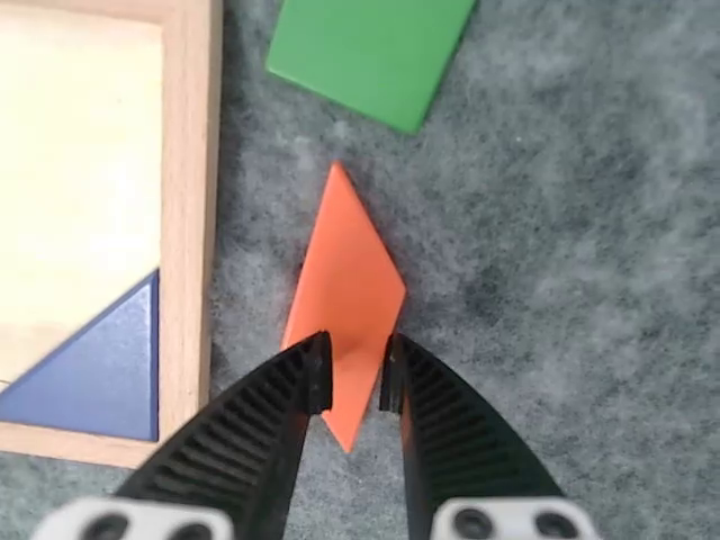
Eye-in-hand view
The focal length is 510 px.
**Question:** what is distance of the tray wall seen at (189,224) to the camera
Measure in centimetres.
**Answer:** 12.0 cm

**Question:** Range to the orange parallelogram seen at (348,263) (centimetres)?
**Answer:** 12.5 cm

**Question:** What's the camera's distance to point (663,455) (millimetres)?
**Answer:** 148 mm

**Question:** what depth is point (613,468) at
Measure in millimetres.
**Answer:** 150 mm

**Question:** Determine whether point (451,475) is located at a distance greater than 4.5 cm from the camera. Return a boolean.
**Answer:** true

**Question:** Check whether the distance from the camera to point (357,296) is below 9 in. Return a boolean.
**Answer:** true

